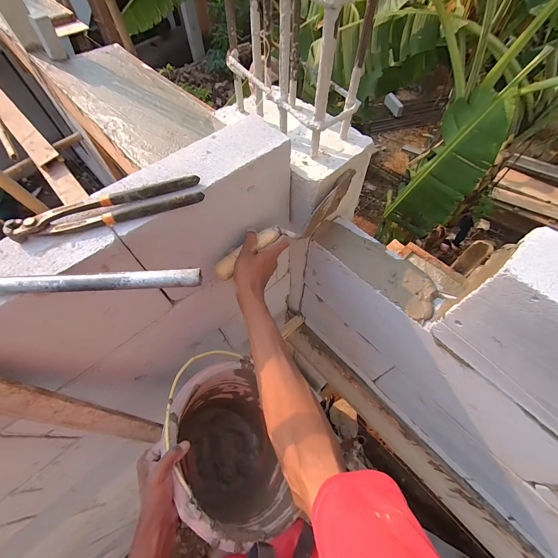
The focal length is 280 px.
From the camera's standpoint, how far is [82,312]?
1.203 feet

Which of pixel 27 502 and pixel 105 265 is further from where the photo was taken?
pixel 27 502

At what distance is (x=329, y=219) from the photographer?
602mm

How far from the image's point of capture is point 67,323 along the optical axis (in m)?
0.362

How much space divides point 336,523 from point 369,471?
7.2 centimetres

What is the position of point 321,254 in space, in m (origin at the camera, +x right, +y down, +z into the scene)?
(0.092, -0.053, 0.588)

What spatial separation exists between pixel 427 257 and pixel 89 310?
1120 mm

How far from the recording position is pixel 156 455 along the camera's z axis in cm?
42.4

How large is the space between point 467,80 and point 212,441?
195.4 centimetres

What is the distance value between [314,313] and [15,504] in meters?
0.793

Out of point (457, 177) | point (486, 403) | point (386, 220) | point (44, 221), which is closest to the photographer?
point (44, 221)

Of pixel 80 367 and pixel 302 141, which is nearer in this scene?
pixel 80 367

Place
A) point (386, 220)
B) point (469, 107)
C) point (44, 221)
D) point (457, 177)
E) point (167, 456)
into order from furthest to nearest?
1. point (386, 220)
2. point (457, 177)
3. point (469, 107)
4. point (167, 456)
5. point (44, 221)

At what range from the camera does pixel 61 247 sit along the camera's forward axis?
331 mm

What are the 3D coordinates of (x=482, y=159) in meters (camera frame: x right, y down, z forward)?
(1.167, -0.685, 1.581)

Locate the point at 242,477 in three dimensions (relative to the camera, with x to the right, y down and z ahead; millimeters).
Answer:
(-80, 436, 605)

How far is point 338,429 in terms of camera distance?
2.567 metres

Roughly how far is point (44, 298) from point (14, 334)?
54 mm

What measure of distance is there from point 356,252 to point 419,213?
6.574 ft

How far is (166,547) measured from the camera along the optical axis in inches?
15.29

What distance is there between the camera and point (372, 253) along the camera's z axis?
1.805 feet

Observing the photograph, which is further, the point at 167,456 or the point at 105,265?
the point at 167,456

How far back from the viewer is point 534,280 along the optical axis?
0.294 metres
